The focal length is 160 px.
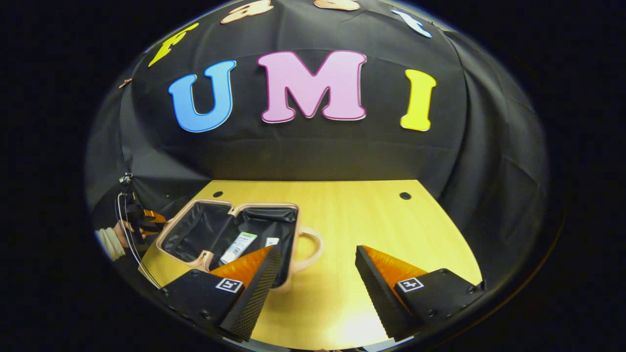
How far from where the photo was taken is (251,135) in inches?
21.58

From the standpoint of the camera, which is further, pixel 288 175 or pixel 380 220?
pixel 288 175

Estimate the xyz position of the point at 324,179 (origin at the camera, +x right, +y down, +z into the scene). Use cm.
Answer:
(4.5, -0.3, 71.1)

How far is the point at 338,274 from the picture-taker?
0.328m

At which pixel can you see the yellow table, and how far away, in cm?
(371, 214), 52.8 cm

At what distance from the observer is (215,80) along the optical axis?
1.231 ft

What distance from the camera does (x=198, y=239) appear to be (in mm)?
356

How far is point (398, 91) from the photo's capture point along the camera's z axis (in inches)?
17.01

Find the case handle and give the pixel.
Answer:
(316, 247)

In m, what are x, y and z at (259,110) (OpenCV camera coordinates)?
(-0.194, -0.281, 0.481)

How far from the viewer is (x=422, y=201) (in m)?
0.563

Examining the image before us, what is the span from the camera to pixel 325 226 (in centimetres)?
49.2

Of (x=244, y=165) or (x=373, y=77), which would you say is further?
(x=244, y=165)

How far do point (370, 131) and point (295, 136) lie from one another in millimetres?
286

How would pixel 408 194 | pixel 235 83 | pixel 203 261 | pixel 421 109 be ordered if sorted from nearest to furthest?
1. pixel 203 261
2. pixel 235 83
3. pixel 421 109
4. pixel 408 194

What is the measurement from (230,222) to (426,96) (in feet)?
2.962

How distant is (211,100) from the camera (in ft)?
1.395

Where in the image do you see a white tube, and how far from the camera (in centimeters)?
(238, 247), 37.5 centimeters

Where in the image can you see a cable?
(131, 246)

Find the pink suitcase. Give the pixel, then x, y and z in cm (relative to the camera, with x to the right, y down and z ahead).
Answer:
(195,234), at (-38.3, 20.1, 37.1)

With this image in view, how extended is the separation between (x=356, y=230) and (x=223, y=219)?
1.405 feet

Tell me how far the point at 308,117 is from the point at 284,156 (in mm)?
209
